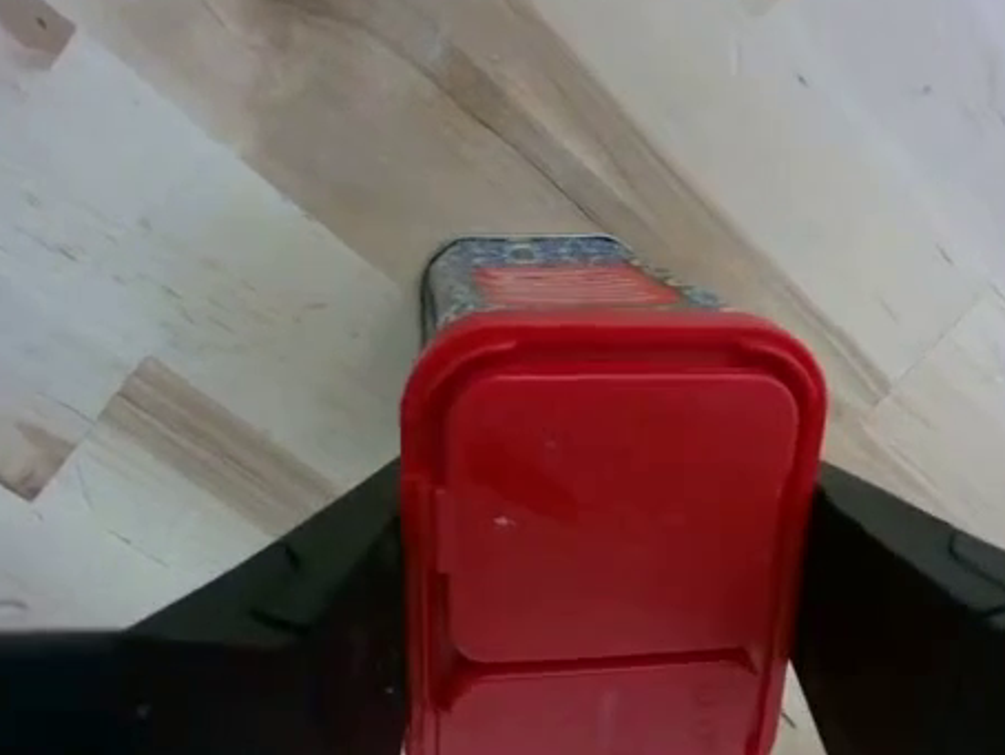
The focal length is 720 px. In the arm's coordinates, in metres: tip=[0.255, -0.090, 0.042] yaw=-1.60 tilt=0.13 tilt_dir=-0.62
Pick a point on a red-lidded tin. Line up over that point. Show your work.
Red-lidded tin: at (614, 419)
Where the gripper would land: (608, 481)
Offset right in the picture ≈ -0.006 m
Offset up in the picture ≈ 0.020 m
Picture right, in the arm's axes = (cos(yaw), sin(yaw)) = (cos(-1.60), sin(-1.60)) = (-0.029, -1.000)
Picture up, in the arm's axes = (-sin(yaw), cos(yaw)) = (1.000, -0.029)
Move = offset right · picture right + offset up · picture up = -0.006 · (-0.029, -1.000) + 0.020 · (1.000, -0.029) = (0.020, 0.005) m
Target = tip + move = (0.255, -0.090) + (0.020, 0.005) = (0.275, -0.085) m
Distance to move = √(0.020² + 0.005²) = 0.021 m
Already lined up (within 0.02 m)? 0.021 ≥ 0.02, so no
